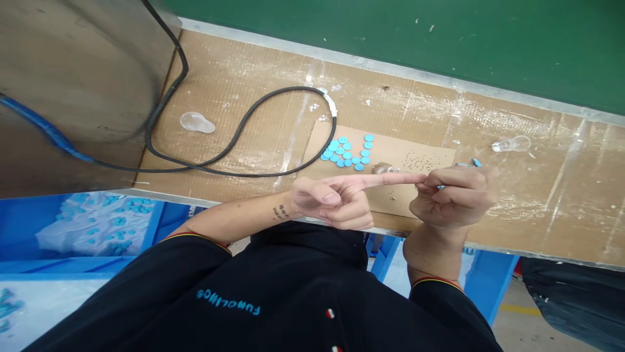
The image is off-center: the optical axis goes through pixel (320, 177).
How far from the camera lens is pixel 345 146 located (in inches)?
11.30

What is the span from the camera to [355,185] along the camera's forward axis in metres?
0.164

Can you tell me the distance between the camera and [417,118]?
0.298 m

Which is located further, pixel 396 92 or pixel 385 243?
pixel 385 243

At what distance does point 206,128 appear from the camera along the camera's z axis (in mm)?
260

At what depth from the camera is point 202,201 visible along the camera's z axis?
0.292m

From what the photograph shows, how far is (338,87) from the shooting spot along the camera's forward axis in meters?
0.287

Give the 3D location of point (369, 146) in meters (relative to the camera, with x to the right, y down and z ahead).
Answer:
(0.092, -0.078, 0.289)

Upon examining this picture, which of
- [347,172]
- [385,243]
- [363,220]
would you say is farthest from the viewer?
[385,243]

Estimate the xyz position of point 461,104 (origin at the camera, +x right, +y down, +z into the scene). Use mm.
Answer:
(278, -190, 303)

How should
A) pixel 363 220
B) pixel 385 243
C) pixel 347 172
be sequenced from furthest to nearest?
pixel 385 243 > pixel 347 172 > pixel 363 220

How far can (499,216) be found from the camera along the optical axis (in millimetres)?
321

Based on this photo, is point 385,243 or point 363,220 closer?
point 363,220

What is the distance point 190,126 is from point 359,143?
0.291m

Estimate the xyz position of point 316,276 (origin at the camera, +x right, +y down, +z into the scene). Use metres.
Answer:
(-0.007, 0.192, 0.222)

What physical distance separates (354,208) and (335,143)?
0.622 ft

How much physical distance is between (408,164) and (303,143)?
0.692ft

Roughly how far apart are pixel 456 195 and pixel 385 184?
0.057m

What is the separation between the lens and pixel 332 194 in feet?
0.444

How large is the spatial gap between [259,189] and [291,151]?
11.4 centimetres

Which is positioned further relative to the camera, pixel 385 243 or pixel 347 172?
pixel 385 243

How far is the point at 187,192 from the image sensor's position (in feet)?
0.935

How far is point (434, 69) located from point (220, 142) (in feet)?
1.491
